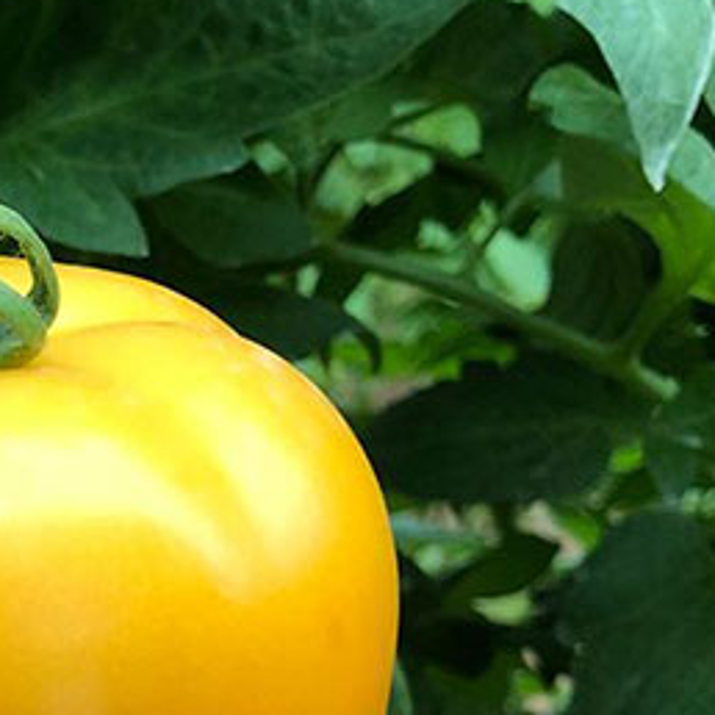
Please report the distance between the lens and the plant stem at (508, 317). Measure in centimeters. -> Around 47.0 cm.
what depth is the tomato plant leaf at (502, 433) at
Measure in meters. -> The tomato plant leaf at (502, 433) sits about 0.480 m away.
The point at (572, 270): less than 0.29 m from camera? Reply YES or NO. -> NO
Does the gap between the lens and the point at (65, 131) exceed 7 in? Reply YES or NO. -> YES
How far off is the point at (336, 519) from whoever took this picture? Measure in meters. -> The depth is 0.354 m.
